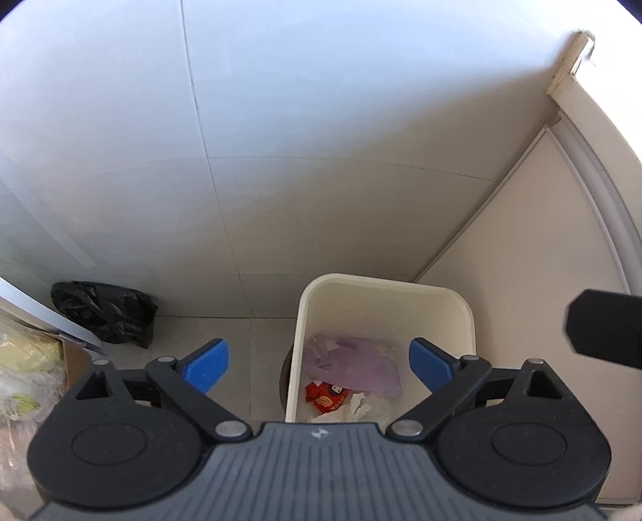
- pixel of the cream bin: x=385, y=287
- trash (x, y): x=353, y=371
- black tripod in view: N.
